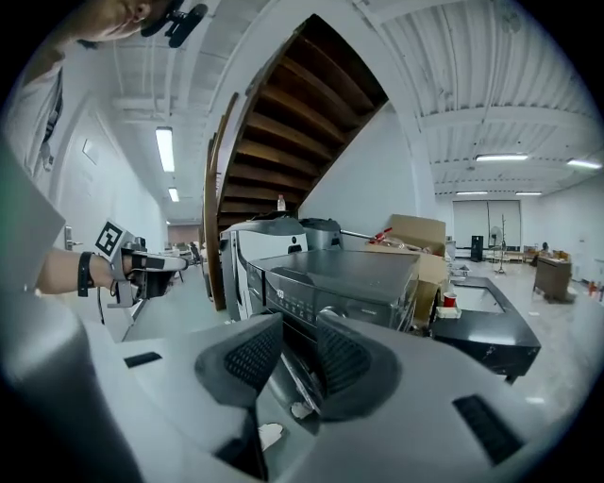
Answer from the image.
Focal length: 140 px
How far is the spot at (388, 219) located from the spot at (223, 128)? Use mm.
2020 millimetres

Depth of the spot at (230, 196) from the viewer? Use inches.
58.5 inches

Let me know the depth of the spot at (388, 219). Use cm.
140.1 centimetres

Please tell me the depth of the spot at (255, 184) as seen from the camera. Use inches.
63.1 inches

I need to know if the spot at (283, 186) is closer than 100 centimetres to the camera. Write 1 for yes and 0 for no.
0

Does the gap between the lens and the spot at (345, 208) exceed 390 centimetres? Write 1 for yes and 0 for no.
0

